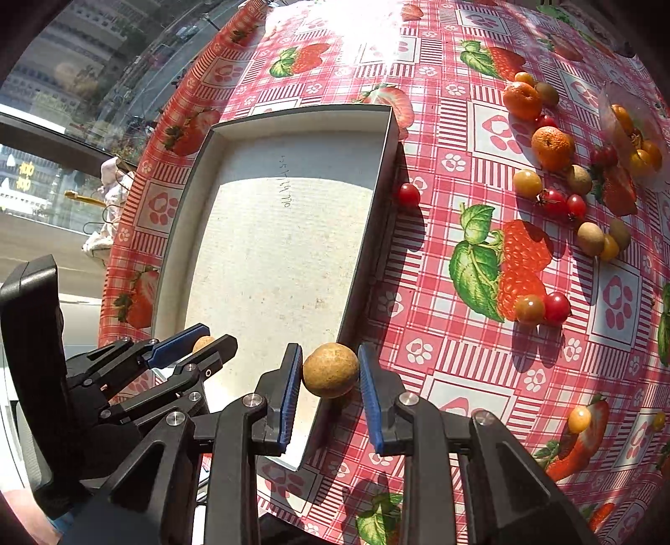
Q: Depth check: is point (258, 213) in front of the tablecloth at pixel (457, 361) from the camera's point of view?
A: no
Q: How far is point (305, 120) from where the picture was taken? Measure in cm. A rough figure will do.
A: 19cm
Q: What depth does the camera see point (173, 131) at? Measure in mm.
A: 257mm
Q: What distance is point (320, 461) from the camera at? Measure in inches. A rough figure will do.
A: 7in
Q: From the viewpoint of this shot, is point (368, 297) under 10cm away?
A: no
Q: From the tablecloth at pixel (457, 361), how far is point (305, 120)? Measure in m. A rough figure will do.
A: 0.23m
